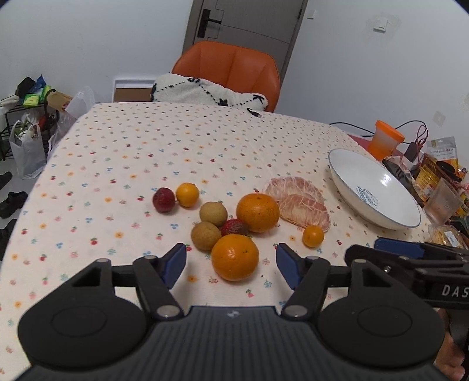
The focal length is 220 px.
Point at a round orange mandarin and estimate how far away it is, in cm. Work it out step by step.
Pixel: (235, 257)
Endpoints: (211, 258), (258, 258)
Apparent size = 258 − 211 = 47 px
Actual size ≈ 3.8 cm
Distance = focal length × actual size ÷ apparent size = 220 × 3.8 ÷ 47 = 17.8 cm
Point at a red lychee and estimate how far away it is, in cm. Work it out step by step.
Pixel: (234, 227)
Endpoints: (221, 227), (247, 226)
Apparent size = √((247 − 221)² + (227 − 226)²) = 26 px
Actual size ≈ 2.4 cm
Distance = focal length × actual size ÷ apparent size = 220 × 2.4 ÷ 26 = 20.3 cm
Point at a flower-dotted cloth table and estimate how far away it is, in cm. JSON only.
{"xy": [117, 152], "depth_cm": 27.6}
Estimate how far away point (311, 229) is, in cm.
22.2
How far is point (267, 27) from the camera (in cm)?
133.3
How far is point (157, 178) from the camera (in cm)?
25.6
